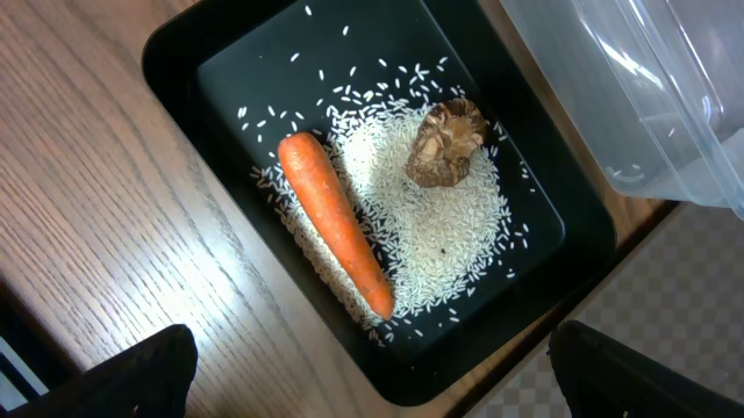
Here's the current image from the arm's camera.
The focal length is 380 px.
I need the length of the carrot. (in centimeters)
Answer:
13.6
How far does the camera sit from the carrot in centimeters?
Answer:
22.6
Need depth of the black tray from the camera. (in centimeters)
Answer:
24.6
